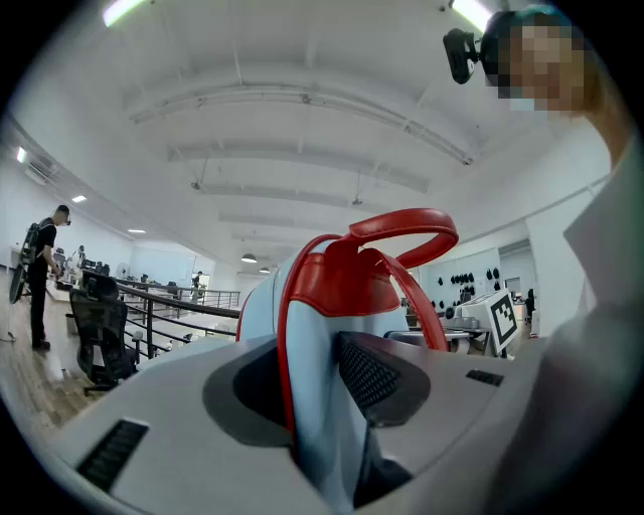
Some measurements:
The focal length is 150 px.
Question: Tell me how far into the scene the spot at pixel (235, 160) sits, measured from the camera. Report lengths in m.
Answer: 2.69

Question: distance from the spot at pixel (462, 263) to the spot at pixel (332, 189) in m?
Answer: 4.67

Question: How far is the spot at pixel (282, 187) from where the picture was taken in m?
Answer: 3.70

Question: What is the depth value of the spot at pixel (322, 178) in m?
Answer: 3.34

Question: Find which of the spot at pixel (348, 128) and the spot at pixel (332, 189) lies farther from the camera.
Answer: spot at pixel (332, 189)

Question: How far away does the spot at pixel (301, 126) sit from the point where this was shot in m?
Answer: 2.02

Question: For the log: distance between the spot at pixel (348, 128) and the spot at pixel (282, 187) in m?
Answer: 2.25

